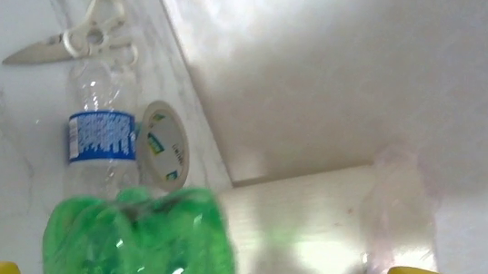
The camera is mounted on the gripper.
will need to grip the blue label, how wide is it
Just about 0.055 m.
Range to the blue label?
Estimated at 0.293 m.
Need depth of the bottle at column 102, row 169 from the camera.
About 0.293 m from the camera.
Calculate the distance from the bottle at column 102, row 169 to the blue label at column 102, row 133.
I'd say 0.029 m.
